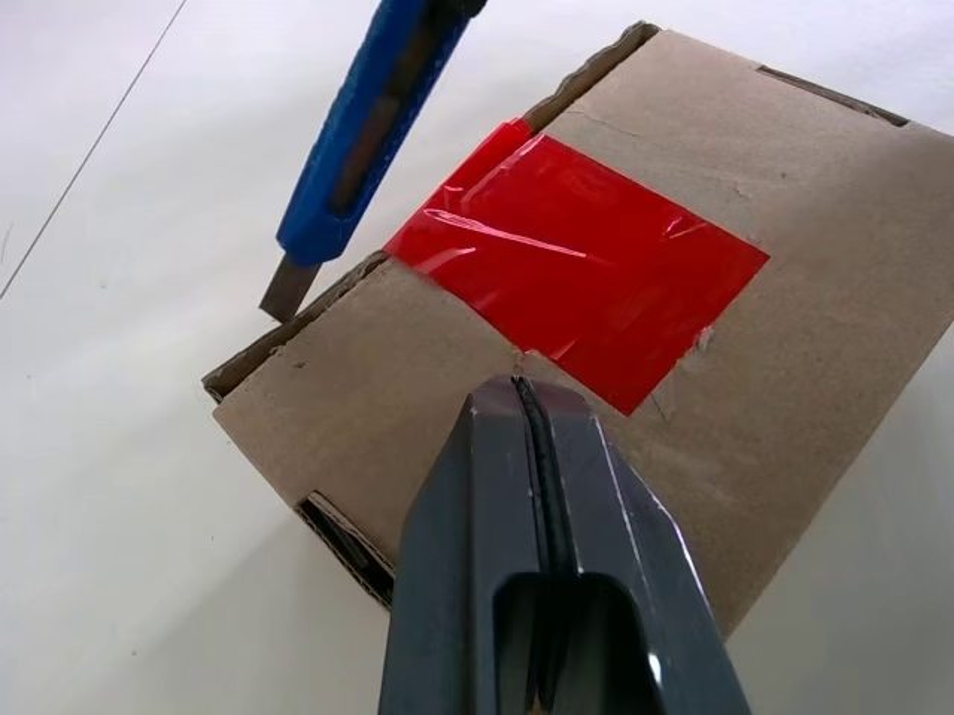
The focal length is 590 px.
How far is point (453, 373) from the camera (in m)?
0.111
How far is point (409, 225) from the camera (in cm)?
12.8
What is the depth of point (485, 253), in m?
0.122
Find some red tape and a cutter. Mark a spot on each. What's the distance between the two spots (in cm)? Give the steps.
Red tape: pixel (582, 267), depth: about 11.9 cm
Cutter: pixel (357, 136), depth: about 10.6 cm
Gap across the image: about 4.8 cm
Depth gap = 11.9 - 10.6 = 1.3 cm
Distance = sqrt(gap across the image^2 + depth gap^2) = sqrt(4.8^2 + 1.3^2) = 5.0 cm
